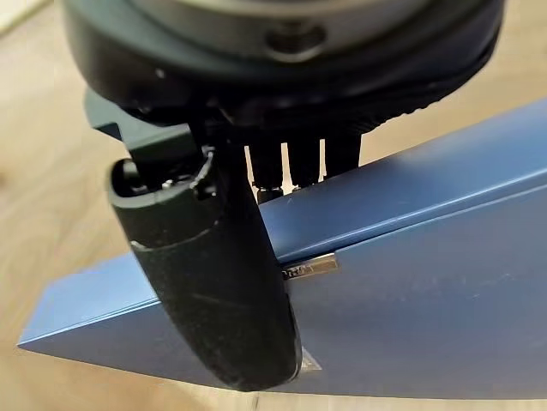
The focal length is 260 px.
farther one between the surface at (363, 355) and the surface at (214, 318) - the surface at (363, 355)
nearer the camera, the surface at (396, 187) or the surface at (60, 325) - the surface at (396, 187)
depth order the surface at (374, 181) vs the surface at (41, 301) - farther - the surface at (41, 301)
